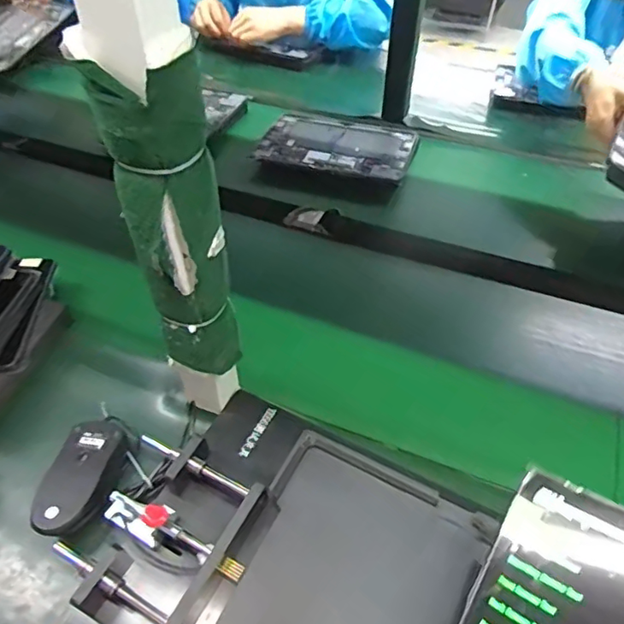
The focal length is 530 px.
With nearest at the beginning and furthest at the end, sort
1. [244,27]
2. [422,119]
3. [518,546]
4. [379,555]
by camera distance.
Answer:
[518,546] → [379,555] → [422,119] → [244,27]

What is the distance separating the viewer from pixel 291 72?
1.284 m

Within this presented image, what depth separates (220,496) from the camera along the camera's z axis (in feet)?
1.627

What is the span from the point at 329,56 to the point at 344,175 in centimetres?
56.7

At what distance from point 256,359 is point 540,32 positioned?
2.634 ft

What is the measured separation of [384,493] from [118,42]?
404 millimetres

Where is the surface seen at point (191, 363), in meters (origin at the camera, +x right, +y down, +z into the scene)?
(-0.109, 0.046, 0.478)

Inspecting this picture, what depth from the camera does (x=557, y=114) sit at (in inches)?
42.54

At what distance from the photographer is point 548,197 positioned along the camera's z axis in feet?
2.801

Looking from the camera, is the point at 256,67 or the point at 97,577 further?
the point at 256,67

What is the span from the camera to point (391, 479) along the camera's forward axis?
1.594 feet

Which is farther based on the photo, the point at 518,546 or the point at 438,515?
the point at 438,515

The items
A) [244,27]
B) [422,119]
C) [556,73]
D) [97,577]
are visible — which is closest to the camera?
[97,577]

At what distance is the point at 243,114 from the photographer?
41.49 inches

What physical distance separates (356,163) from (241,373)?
451 millimetres

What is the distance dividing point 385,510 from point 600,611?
208mm

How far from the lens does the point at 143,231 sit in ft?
1.246

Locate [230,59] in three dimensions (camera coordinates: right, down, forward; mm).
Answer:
(-191, -592, 1248)

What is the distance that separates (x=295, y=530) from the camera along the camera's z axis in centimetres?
47.5

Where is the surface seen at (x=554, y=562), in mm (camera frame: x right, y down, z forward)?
(141, 145, 309)

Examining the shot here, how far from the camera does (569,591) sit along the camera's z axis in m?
0.299

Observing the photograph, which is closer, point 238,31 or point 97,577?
point 97,577

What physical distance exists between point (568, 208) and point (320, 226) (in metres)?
0.394
